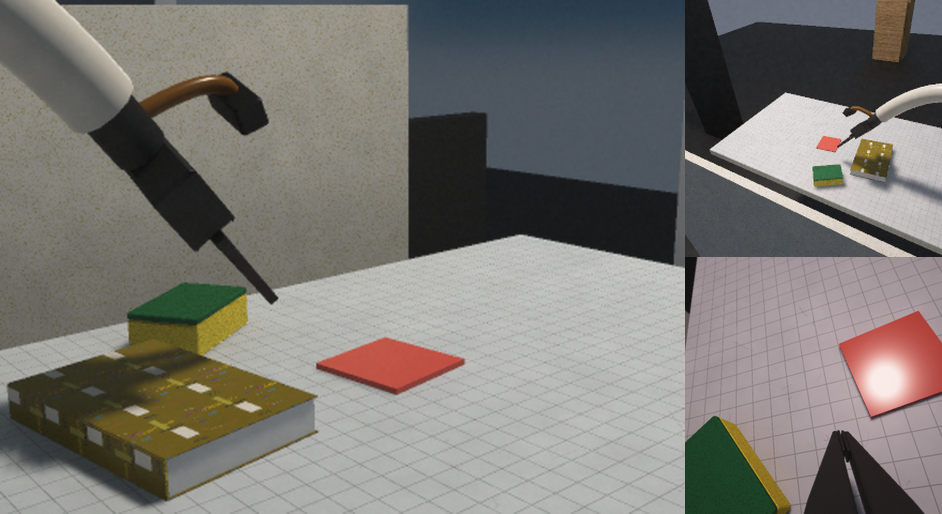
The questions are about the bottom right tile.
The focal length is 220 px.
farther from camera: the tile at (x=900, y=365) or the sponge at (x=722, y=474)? the tile
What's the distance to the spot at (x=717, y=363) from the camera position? approx. 11.6in
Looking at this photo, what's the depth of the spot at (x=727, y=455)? approx. 7.7in
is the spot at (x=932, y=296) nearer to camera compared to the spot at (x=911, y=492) no
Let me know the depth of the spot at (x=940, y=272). approx. 10.2in
